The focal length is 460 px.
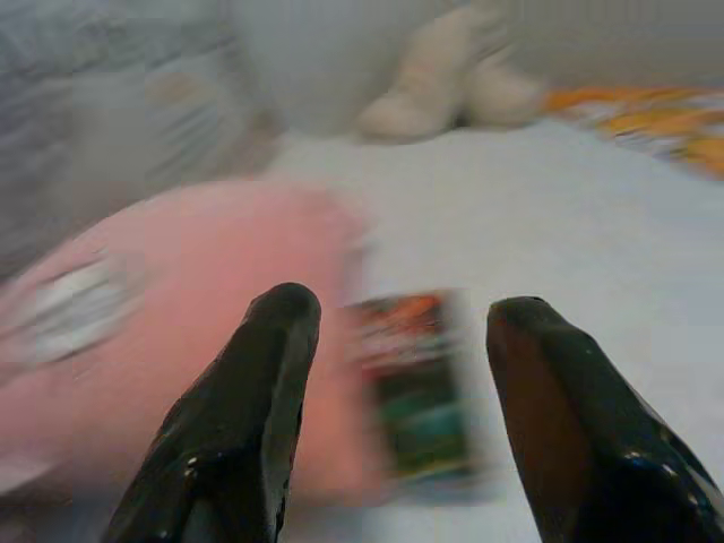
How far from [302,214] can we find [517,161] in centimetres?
60.9

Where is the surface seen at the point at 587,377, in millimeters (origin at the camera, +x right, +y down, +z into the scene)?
(32, 15, 68)

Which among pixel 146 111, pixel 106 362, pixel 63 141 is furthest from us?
pixel 146 111

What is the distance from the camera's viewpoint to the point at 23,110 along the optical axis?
375mm

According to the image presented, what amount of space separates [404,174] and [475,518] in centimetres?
66.9

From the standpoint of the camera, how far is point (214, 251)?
0.31 m

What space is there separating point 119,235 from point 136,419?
0.467ft

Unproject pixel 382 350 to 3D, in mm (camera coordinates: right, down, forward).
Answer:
(13, 63, 382)

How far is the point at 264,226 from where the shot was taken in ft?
1.14

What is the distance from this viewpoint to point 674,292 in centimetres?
45.3

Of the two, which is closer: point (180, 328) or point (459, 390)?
point (180, 328)

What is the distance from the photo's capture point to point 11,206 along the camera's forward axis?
346 millimetres

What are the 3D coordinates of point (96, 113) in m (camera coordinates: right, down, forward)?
(-0.277, -0.164, 0.468)

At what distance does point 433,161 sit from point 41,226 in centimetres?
68.6

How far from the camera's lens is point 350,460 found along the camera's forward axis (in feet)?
0.78

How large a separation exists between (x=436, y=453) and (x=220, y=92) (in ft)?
2.63

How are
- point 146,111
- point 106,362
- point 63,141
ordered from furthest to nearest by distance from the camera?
point 146,111
point 63,141
point 106,362

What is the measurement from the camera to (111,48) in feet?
1.71

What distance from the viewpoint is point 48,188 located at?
0.38m

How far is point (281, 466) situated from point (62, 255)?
0.981ft

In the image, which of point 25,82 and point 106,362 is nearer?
point 106,362

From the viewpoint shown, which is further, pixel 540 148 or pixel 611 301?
pixel 540 148

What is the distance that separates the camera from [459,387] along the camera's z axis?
0.34 metres
